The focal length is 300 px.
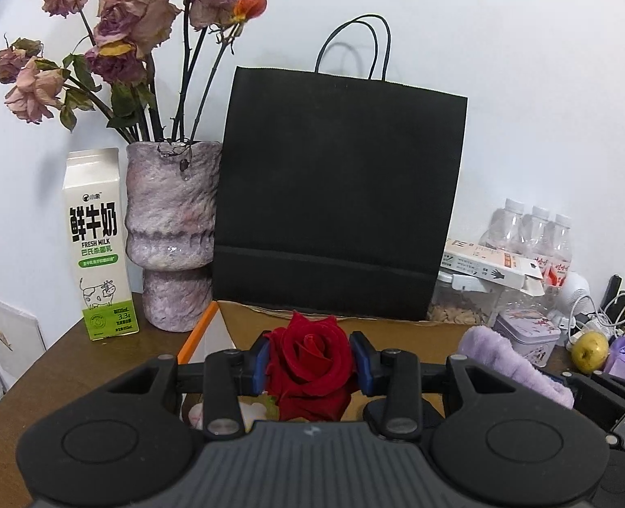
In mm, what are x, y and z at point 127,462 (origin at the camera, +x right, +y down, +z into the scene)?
(-36, 40, 40)

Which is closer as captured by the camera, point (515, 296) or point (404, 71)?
point (404, 71)

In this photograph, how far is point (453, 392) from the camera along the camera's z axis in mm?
78

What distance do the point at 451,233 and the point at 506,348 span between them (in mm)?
310

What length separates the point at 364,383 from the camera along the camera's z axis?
4.06 inches

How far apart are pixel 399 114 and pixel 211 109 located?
26.3 cm

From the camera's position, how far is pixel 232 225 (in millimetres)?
320

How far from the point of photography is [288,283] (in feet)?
1.099

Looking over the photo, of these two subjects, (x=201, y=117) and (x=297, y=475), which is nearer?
(x=297, y=475)

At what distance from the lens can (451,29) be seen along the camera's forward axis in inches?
12.89

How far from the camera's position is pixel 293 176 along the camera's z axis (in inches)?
12.00

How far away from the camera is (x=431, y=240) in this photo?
311mm

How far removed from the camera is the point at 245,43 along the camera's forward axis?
0.350 metres

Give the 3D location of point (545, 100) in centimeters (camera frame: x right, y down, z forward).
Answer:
(39.0, -26.3, 34.7)

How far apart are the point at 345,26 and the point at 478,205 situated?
1.060ft

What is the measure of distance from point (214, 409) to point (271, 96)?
297 millimetres

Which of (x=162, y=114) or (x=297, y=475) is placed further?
(x=162, y=114)

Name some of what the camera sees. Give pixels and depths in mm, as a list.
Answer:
- open rose bloom (311, 359): 123 mm
